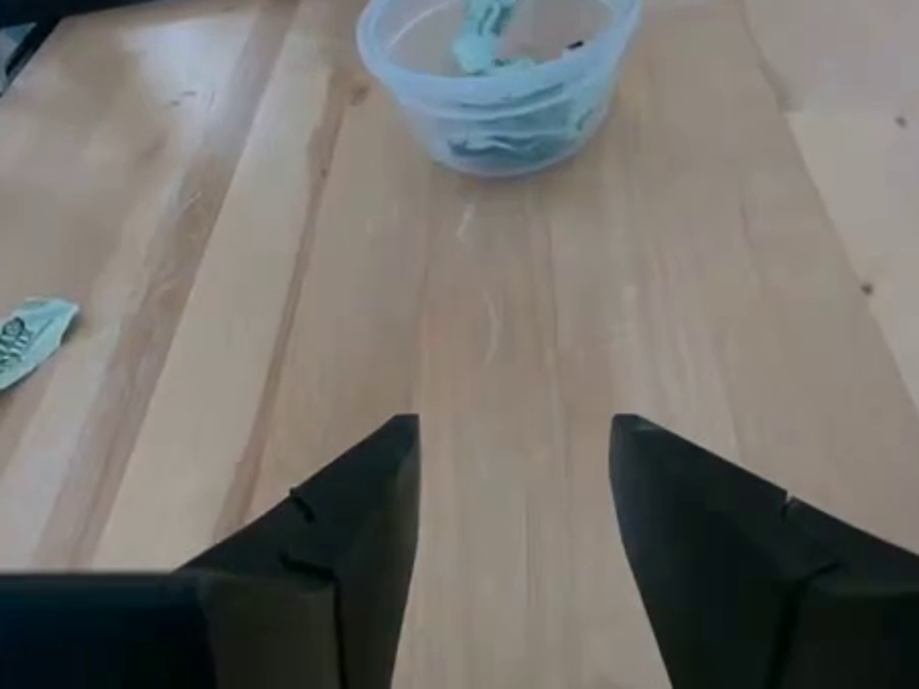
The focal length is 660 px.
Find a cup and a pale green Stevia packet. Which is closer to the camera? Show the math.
Cup: at (500, 84), depth ≈ 21.3 cm
Pale green Stevia packet: at (493, 7), depth ≈ 25.7 cm
Depths: 21.3 < 25.7
Closer: cup
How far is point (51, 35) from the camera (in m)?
0.434
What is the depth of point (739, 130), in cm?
25.1
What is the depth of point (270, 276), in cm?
24.9
